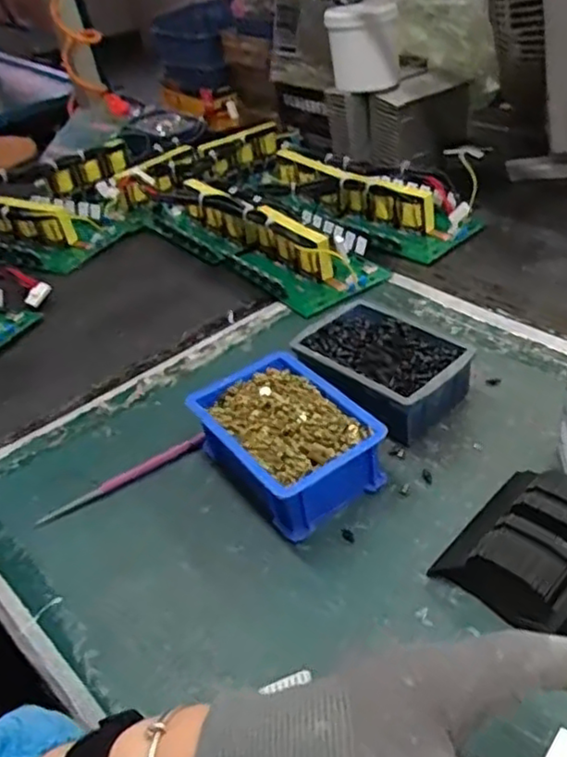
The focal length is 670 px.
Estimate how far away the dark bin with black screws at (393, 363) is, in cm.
59.6
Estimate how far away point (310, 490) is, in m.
0.505
